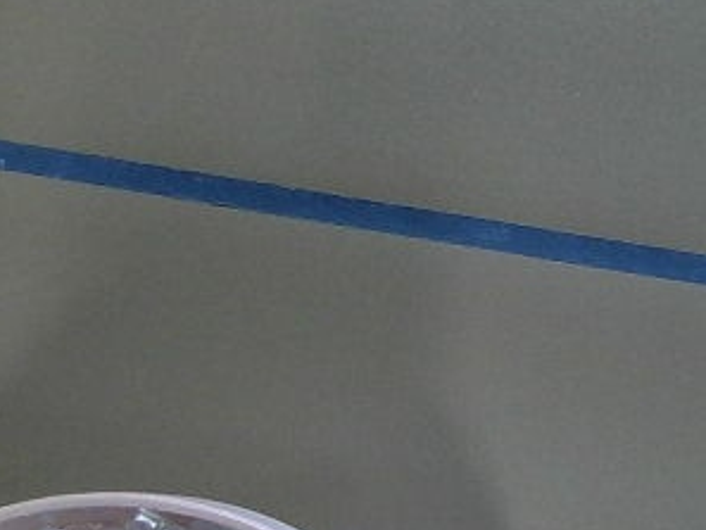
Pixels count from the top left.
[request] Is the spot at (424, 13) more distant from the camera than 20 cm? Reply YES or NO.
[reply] YES
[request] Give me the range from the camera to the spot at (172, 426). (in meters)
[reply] 0.384
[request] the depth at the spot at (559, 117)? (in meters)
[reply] 0.366
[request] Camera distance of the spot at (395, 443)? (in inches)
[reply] 14.7
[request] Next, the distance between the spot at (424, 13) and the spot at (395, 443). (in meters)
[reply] 0.146
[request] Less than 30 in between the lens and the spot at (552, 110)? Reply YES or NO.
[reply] YES
